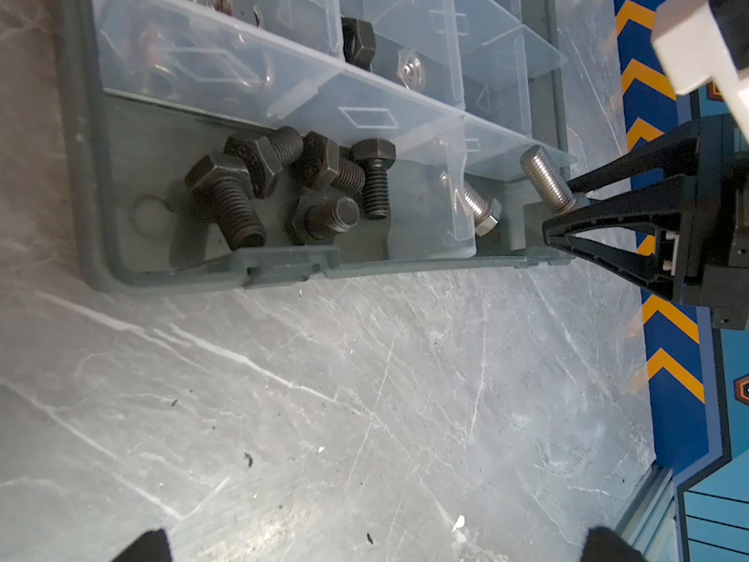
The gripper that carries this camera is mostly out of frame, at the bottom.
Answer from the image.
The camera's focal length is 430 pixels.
Operator: In this wrist-cam shot, is the black nut at x=247, y=145 on the left or the right side of the fingers? Tell me briefly.
Robot: Left!
Operator: To line the hand up with the black bolt at x=374, y=152, how far left or right, and how far up or down? Answer in a sentence.
Robot: Shift it 0.0 inches right and 2.3 inches up.
Operator: Would moving the gripper 8 inches in its pointing direction leave it still before the black nut at x=247, y=145? Answer yes or no.
Robot: no
Operator: Robot, how far forward along the tool axis is the black bolt at x=374, y=152 from your fingertips? Tell me briefly.
Robot: Roughly 6.2 inches ahead of the tips.
